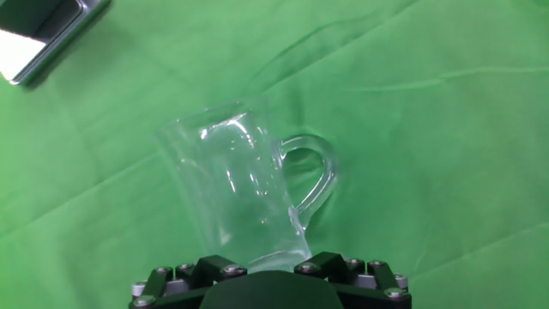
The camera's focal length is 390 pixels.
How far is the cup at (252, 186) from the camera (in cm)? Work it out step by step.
True size ≈ 13.3 cm
Opposite edges: (189, 214), (333, 151)
Size in pixels = √((333 - 189)² + (214 - 151)²) = 157 px
Distance = focal length · true size / size in pixels = 390 · 13.3 / 157 = 33.0 cm
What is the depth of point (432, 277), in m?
0.286
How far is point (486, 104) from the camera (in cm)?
27.5
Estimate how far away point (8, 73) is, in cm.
36.0
